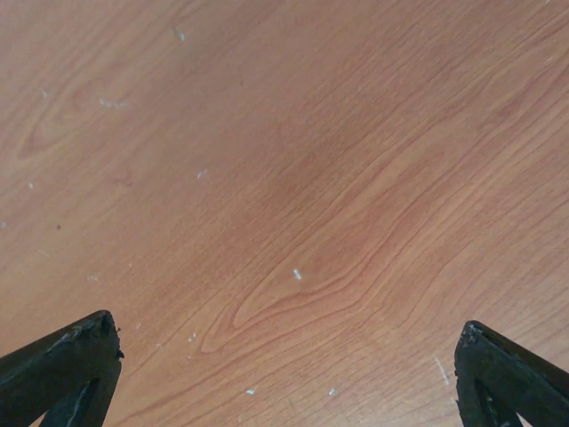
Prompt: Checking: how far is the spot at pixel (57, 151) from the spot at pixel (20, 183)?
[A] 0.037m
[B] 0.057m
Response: [A] 0.037m

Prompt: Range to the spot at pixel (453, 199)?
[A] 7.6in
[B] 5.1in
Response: [A] 7.6in

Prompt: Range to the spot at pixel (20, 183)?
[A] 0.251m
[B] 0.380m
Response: [A] 0.251m

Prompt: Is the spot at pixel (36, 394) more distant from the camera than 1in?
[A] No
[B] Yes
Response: [B] Yes

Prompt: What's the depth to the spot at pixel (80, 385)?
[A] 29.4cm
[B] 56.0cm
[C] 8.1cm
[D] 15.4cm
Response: [C] 8.1cm

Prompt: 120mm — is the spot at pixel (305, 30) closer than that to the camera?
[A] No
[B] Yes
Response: [A] No

